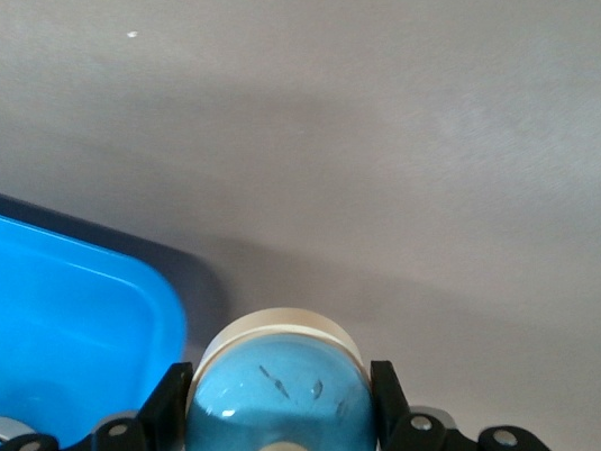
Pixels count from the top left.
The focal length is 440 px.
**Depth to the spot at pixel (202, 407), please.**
12.4 centimeters

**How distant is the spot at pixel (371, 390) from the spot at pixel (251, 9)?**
17.8 centimeters

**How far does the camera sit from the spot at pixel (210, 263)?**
23.9 centimeters

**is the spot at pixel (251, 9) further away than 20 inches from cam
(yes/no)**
no

